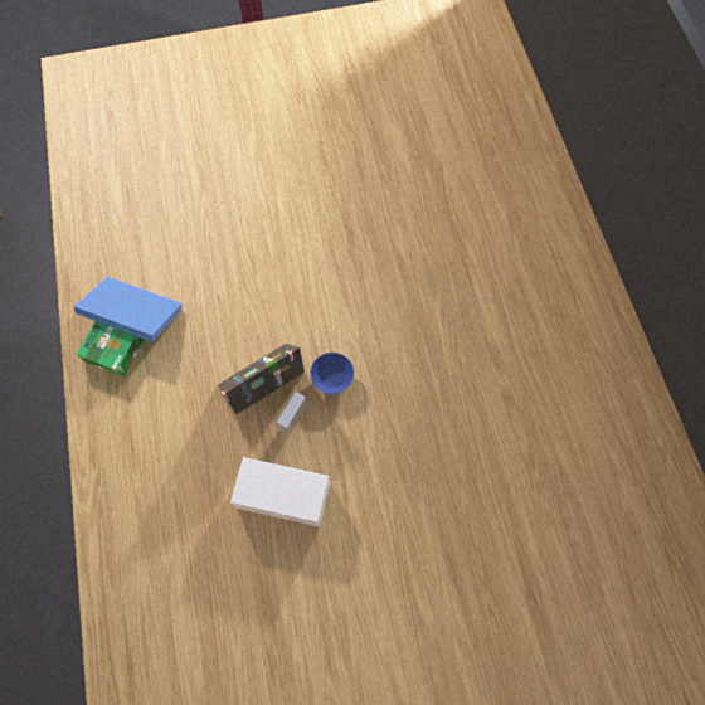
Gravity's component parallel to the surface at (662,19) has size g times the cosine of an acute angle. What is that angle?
approx. 0°
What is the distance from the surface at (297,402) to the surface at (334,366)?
approx. 4.4 inches
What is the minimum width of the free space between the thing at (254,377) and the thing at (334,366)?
approx. 0.5 inches
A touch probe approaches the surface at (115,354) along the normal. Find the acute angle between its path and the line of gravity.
approx. 1°
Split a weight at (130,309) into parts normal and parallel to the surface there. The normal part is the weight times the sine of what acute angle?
approx. 63°
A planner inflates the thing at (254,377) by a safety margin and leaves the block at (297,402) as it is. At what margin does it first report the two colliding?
approx. 1.5 inches
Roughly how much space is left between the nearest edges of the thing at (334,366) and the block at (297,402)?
approx. 1.1 inches
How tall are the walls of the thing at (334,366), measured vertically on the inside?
approx. 1.0 inches
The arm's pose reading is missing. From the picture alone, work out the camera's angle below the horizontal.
approx. 69°
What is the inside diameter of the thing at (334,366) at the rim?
approx. 3.0 inches
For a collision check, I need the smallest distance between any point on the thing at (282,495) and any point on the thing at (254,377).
approx. 3.8 inches
